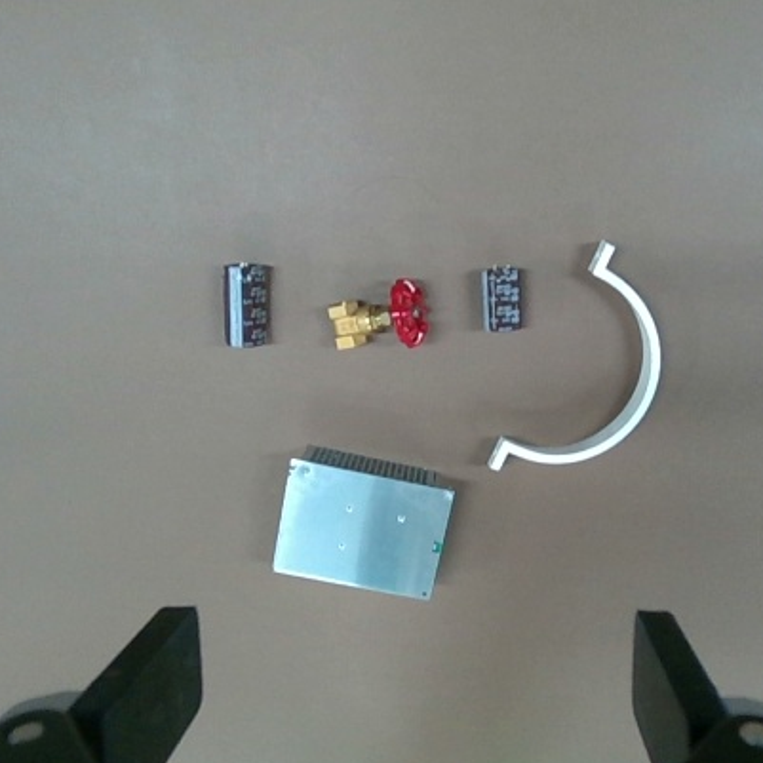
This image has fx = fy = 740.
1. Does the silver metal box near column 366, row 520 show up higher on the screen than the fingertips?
yes
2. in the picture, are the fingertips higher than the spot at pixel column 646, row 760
yes
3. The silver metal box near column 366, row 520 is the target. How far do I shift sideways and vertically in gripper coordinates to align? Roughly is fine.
3 inches left / 4 inches down
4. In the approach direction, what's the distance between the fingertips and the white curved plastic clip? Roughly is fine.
17 inches
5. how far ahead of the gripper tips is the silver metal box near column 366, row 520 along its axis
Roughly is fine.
16 inches
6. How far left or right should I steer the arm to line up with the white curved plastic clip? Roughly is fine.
5 inches right
